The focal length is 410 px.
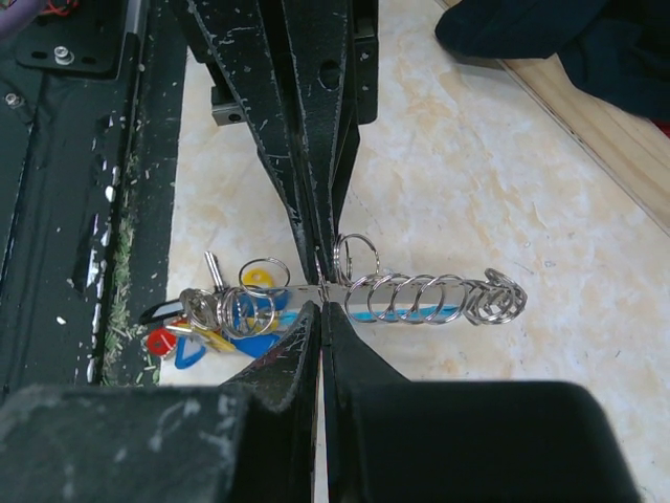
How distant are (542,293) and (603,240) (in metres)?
0.087

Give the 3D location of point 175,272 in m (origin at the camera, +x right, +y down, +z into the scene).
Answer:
(-0.115, 0.013, 0.294)

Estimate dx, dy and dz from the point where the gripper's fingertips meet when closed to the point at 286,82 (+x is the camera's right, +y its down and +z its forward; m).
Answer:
(-0.013, -0.079, -0.009)

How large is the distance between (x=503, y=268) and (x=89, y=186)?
32.9cm

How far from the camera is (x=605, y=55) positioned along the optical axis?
0.334 m

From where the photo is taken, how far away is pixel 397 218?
0.337 metres

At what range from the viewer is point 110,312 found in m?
0.292

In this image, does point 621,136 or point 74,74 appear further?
point 621,136

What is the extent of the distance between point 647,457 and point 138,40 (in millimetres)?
537

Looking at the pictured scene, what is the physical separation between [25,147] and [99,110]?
58 millimetres

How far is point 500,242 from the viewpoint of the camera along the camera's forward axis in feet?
1.140

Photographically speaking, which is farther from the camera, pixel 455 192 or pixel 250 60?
pixel 455 192

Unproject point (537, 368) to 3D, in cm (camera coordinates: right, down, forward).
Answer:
(16.0, 8.9, 32.1)

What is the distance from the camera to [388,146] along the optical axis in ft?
1.162

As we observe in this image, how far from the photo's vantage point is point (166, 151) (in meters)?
0.335

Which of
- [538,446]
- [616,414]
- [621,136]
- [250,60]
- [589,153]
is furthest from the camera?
[589,153]

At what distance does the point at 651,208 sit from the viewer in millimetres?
377

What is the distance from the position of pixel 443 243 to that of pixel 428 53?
191 millimetres

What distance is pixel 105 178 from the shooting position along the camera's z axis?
0.993 ft

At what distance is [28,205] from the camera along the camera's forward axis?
0.285 meters

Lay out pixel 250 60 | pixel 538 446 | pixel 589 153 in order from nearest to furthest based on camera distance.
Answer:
pixel 538 446, pixel 250 60, pixel 589 153

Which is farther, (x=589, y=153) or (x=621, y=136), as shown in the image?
(x=589, y=153)

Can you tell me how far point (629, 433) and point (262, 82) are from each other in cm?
37.3

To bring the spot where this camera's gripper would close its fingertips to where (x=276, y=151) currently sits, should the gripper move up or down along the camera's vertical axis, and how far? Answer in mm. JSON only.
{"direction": "up", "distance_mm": 57}

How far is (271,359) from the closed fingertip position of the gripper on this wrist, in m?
0.058

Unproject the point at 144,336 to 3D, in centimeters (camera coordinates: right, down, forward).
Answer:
(-13.6, 5.9, 29.2)

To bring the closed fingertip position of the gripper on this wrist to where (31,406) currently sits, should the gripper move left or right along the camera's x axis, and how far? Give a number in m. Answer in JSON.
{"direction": "left", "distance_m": 0.021}
